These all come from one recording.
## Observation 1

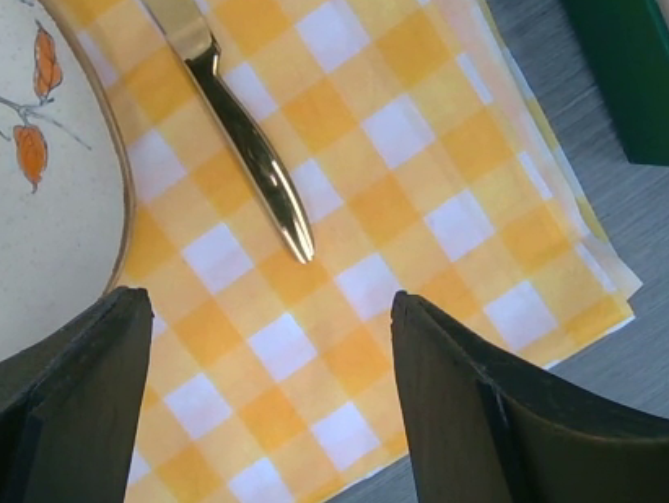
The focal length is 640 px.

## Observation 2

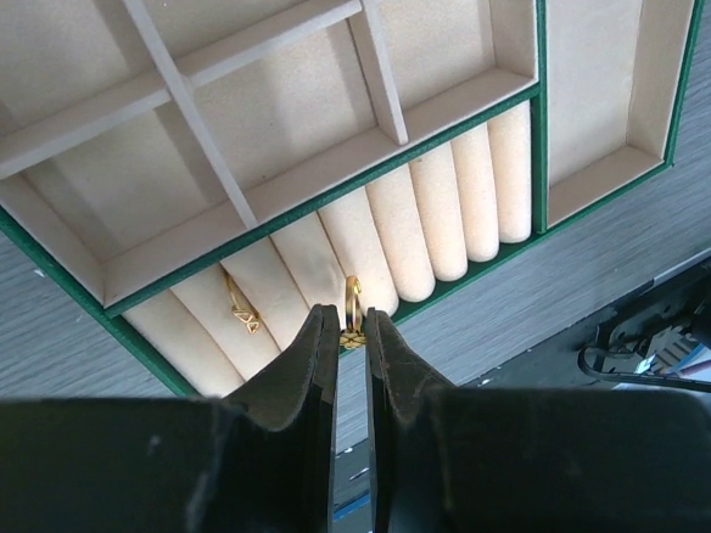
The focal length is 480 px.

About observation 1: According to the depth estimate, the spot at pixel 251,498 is 31.3 centimetres from the camera.
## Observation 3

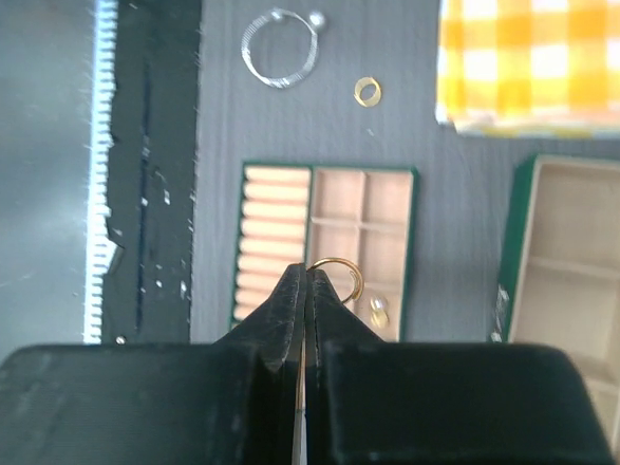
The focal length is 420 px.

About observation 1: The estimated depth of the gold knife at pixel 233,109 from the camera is 28.0 centimetres.
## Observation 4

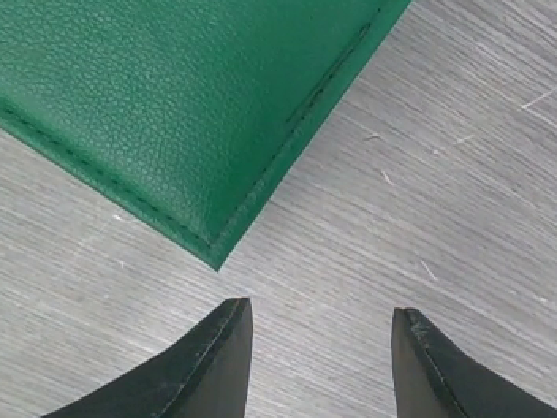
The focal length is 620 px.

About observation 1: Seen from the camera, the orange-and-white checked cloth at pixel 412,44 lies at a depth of 28.2 centimetres.
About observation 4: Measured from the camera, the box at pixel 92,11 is 16.3 centimetres away.
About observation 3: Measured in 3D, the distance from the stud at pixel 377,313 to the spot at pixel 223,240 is 16.3 centimetres.
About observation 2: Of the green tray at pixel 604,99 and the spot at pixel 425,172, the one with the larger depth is the green tray at pixel 604,99.
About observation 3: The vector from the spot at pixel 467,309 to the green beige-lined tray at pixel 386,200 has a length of 11.3 centimetres.
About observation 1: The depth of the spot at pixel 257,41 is 27.6 centimetres.
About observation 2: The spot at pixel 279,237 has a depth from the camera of 14.4 centimetres.
